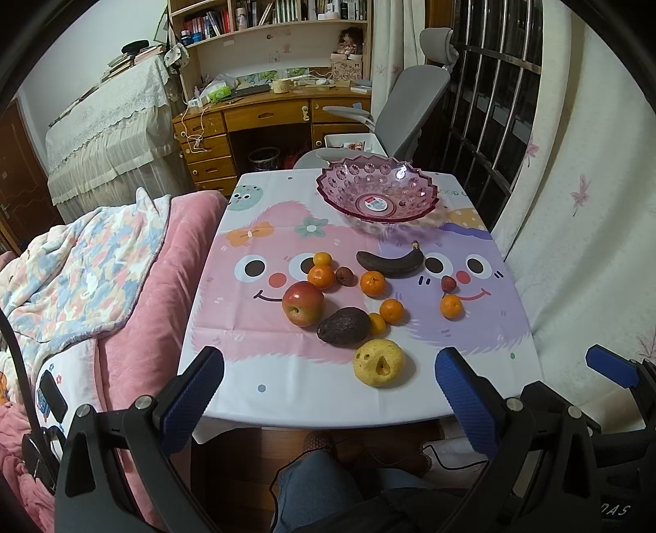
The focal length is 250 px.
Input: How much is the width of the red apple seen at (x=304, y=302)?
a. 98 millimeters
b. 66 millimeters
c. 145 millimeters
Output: b
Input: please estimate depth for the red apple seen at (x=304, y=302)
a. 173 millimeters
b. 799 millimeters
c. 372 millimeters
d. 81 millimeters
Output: c
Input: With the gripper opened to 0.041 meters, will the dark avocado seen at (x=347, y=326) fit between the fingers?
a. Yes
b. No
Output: b
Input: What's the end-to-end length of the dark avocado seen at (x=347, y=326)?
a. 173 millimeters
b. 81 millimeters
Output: b
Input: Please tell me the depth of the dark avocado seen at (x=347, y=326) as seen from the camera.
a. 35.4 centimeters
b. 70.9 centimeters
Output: a
